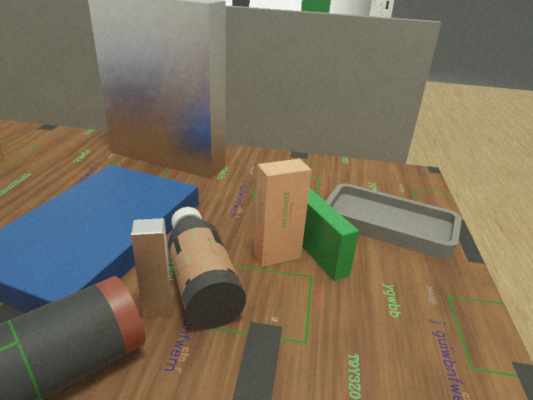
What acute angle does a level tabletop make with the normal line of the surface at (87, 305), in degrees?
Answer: about 78°
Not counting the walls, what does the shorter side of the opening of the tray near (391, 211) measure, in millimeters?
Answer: about 62 mm
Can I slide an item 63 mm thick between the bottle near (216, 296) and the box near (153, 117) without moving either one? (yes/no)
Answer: yes
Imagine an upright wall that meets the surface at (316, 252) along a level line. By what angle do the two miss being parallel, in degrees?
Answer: about 0°
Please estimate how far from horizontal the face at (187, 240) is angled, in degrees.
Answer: about 24°
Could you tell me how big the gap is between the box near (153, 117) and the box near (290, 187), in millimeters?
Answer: about 165 mm
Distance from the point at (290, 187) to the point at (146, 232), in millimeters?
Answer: about 131 mm
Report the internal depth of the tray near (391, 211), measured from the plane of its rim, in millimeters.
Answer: about 11 mm
